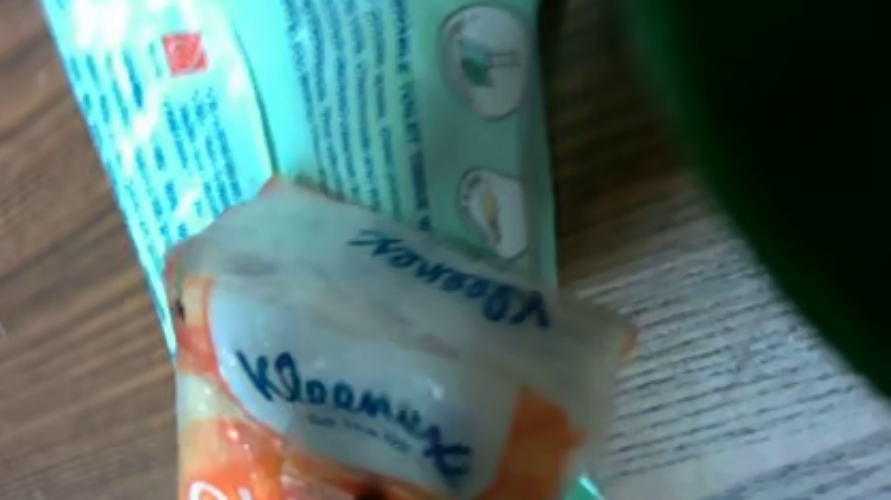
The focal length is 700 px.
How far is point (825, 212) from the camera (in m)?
0.102
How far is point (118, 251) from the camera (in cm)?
13.8
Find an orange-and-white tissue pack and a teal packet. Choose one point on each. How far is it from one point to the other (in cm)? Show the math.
Orange-and-white tissue pack: pixel (392, 370), depth ~ 8.4 cm
Teal packet: pixel (298, 33), depth ~ 8.6 cm
Difference in the image plane ~ 4.3 cm
Depth difference = 8.6 - 8.4 = 0.2 cm
Distance = sqrt(difference in the image plane**2 + depth difference**2) = sqrt(4.3**2 + 0.2**2) = 4.3 cm
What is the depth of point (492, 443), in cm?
8.4
